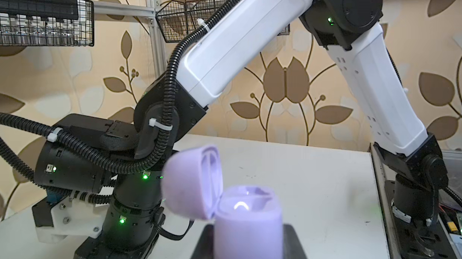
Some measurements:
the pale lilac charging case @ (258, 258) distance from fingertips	3.2 cm
